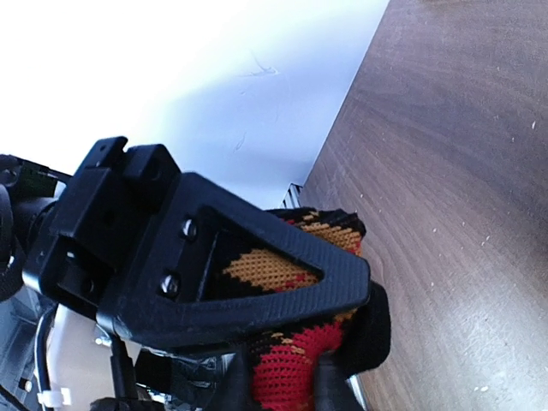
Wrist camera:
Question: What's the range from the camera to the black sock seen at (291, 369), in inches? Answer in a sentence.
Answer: In camera coordinates, the black sock seen at (291, 369) has a depth of 2.6 in.

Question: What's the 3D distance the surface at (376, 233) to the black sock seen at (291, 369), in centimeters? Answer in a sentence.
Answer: Between the surface at (376, 233) and the black sock seen at (291, 369), the distance is 27.4 cm.

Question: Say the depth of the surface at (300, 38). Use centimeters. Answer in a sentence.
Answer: Measured from the camera, the surface at (300, 38) is 48.5 cm away.

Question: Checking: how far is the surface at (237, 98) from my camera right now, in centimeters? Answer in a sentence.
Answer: Along the camera's viewing axis, the surface at (237, 98) is 53.4 cm out.

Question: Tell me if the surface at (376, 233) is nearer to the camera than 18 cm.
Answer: no

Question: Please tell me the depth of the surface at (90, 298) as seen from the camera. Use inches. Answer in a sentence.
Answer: The camera sees the surface at (90, 298) at a depth of 2.9 in.

